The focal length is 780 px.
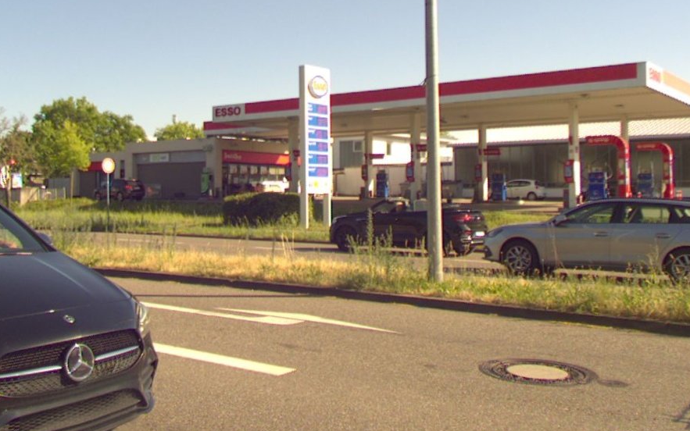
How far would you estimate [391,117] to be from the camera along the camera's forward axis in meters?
42.6

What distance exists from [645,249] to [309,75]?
19466 millimetres

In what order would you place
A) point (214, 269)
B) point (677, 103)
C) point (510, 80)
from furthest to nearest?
point (677, 103)
point (510, 80)
point (214, 269)

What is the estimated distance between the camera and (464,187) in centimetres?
6379

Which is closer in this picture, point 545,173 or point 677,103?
point 677,103

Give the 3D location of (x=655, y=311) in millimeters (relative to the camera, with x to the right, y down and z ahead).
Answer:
(3024, 914, 8412)

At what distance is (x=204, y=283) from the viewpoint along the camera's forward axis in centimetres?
1118

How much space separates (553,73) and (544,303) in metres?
27.4

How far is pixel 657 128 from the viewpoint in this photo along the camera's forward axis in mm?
57759

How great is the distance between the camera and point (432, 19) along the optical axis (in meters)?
10.0

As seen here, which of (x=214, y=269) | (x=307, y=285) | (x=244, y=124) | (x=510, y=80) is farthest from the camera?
(x=244, y=124)

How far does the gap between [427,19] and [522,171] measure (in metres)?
51.1

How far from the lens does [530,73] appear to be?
1382 inches

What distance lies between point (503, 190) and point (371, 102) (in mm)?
13030

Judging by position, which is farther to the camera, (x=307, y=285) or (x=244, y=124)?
(x=244, y=124)

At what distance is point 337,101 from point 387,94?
2.81 metres

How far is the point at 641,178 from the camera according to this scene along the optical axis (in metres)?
44.8

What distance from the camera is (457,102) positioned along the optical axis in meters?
37.0

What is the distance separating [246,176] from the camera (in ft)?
189

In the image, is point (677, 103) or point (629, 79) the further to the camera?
point (677, 103)

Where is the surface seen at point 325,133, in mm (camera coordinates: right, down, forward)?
(-870, -3274, 32385)

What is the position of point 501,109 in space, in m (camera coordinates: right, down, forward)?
(7.50, -5.10, 39.77)

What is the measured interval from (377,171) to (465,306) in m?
57.1
